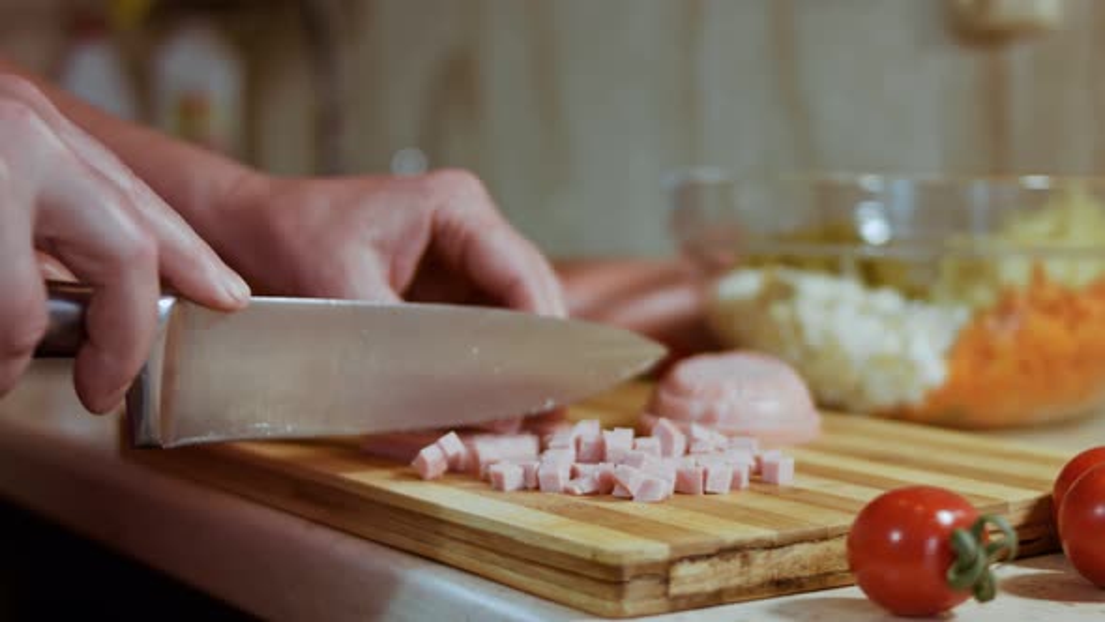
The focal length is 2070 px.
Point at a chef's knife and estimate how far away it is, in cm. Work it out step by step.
Pixel: (351, 368)
Opposite edges: (42, 356), (660, 356)
Apparent size = 660 - 42 = 618 px
True size ≈ 23.8 cm
Depth = focal length × true size / apparent size = 2070 × 23.8 / 618 = 79.7 cm
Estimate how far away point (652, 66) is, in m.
1.433
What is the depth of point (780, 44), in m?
1.315
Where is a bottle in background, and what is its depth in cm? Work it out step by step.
Pixel: (199, 87)
Opposite edges: (184, 19), (214, 148)
Apparent size = √((214 - 184)² + (148 - 19)²) = 132 px
True size ≈ 11.2 cm
Depth = focal length × true size / apparent size = 2070 × 11.2 / 132 = 175.6 cm
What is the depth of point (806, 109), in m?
1.307
